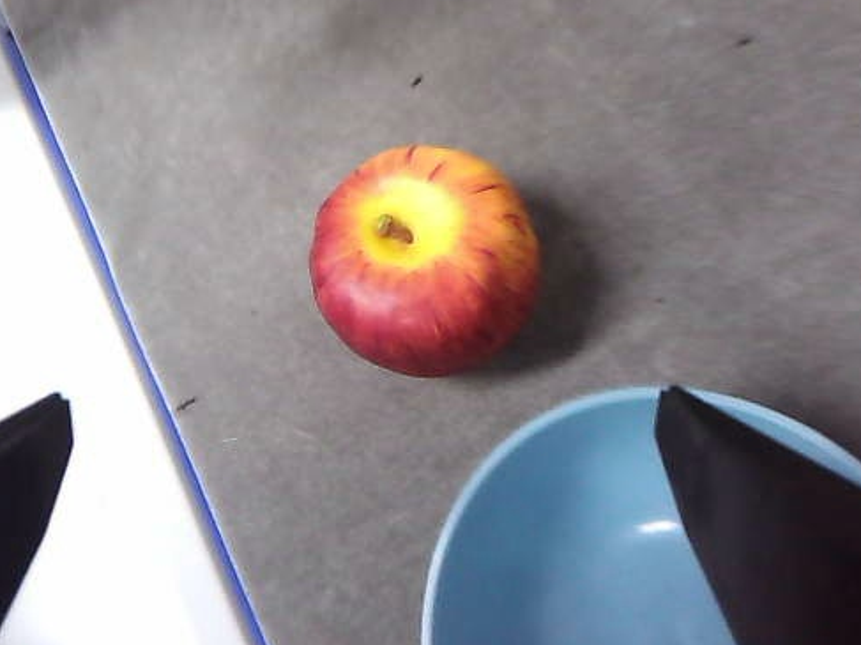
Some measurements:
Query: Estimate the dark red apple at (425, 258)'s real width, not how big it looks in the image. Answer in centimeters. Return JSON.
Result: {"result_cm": 7}
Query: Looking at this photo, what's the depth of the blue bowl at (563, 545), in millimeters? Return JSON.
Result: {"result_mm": 234}
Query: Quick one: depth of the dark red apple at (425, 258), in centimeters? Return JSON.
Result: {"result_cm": 23}
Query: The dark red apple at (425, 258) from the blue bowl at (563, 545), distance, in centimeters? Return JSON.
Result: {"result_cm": 9}
